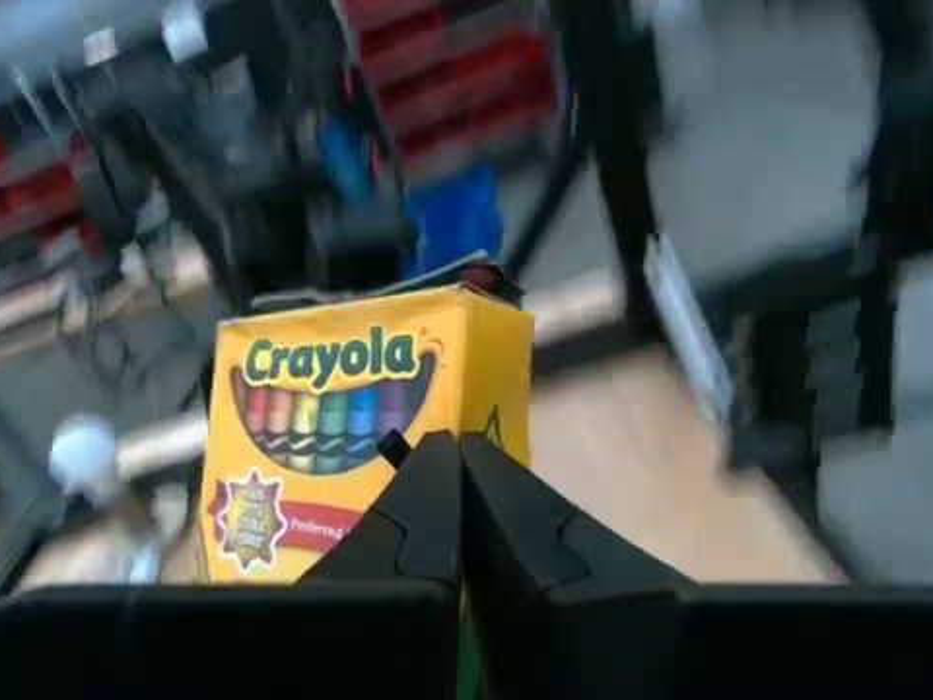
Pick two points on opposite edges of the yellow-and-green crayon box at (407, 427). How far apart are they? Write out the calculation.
Physical size ≈ 7.0 cm
Opposite edges: (207, 459), (528, 408)
Apparent size = √((528 - 207)² + (459 - 408)²) = 325 px
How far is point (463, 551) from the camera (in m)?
0.09
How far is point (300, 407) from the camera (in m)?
0.13
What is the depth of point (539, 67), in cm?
362.6
